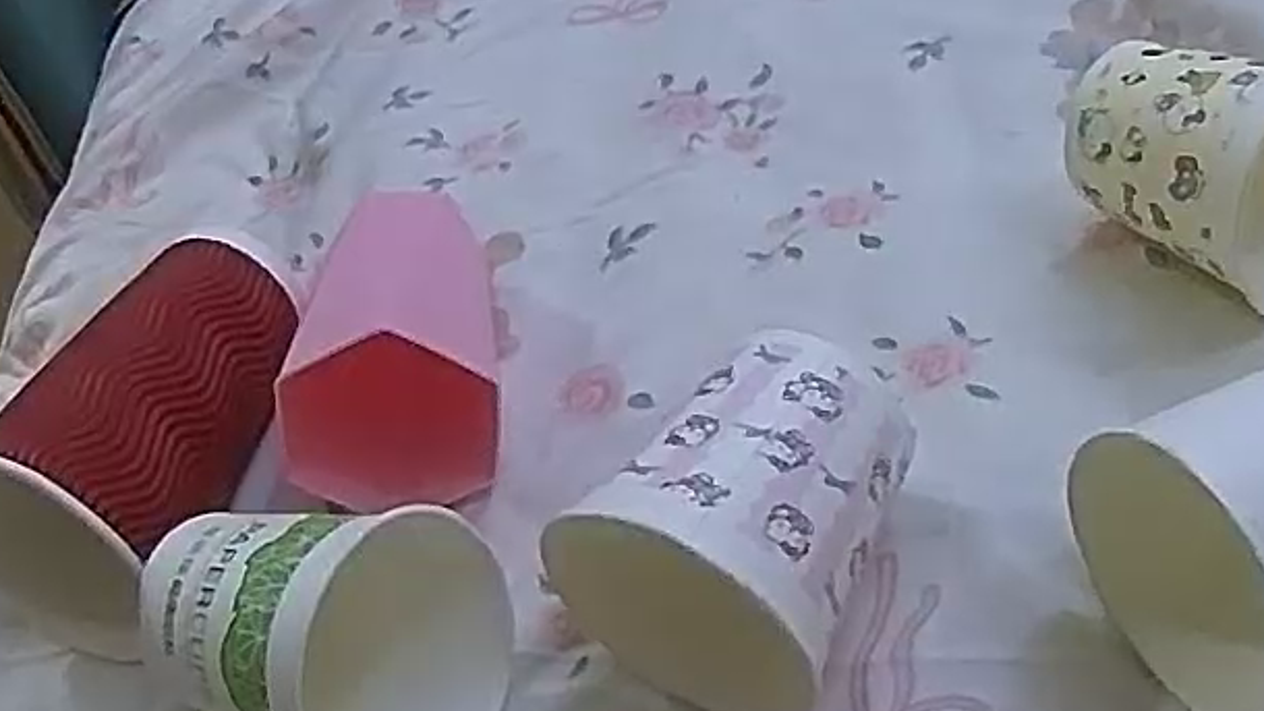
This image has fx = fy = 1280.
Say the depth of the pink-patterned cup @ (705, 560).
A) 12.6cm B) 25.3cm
B
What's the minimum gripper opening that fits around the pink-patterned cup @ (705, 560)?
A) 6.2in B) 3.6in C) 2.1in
C
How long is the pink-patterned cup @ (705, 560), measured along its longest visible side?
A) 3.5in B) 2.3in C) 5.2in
A
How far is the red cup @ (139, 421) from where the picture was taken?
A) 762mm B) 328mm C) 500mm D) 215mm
B
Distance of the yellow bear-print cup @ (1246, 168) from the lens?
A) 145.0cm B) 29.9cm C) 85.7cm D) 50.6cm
B
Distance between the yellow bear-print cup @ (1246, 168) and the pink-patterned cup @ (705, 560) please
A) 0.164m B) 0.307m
A
